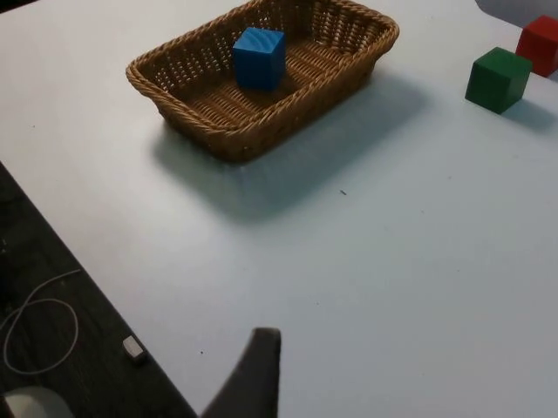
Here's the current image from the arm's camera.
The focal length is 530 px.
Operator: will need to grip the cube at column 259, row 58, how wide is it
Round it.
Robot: about 0.06 m
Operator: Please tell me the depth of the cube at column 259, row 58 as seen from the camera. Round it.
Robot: about 0.63 m
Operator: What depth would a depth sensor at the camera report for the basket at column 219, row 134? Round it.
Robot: about 0.53 m
